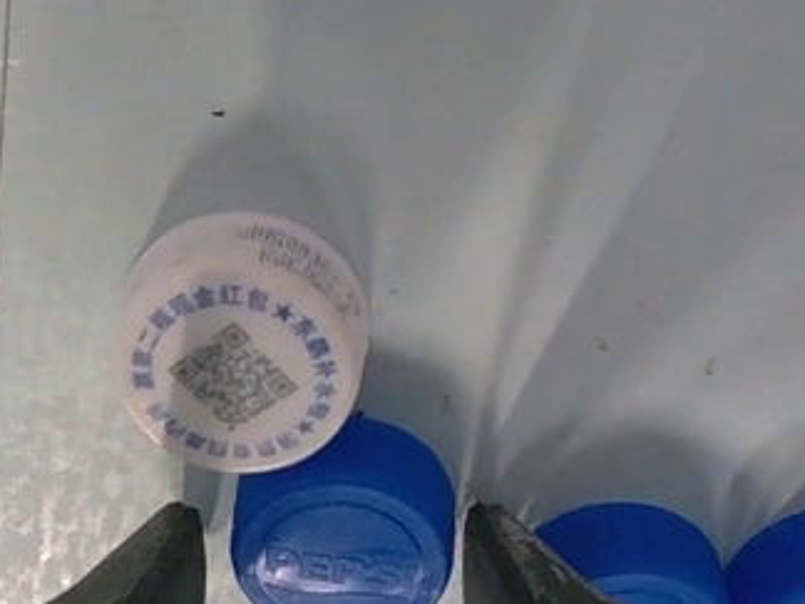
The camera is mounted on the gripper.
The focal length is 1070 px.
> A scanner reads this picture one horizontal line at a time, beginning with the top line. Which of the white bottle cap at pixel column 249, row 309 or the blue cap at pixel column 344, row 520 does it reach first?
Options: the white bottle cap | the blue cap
the white bottle cap
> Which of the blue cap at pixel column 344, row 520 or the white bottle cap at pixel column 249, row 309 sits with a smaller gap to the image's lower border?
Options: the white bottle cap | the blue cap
the blue cap
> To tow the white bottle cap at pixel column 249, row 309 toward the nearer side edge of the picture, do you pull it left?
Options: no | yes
yes
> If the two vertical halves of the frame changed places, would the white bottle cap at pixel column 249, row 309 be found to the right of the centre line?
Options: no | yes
yes
